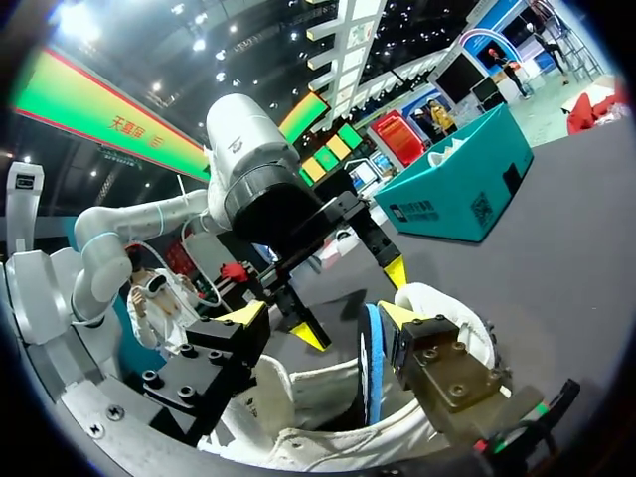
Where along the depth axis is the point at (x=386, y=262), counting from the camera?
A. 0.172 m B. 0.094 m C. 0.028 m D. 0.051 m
A
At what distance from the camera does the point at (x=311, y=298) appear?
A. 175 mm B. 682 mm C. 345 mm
B
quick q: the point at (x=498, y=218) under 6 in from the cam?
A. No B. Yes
A
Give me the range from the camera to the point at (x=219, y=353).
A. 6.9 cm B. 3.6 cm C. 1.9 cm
A
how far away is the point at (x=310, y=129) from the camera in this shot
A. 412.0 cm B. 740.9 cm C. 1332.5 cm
B
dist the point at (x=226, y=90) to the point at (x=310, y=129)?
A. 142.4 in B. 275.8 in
A
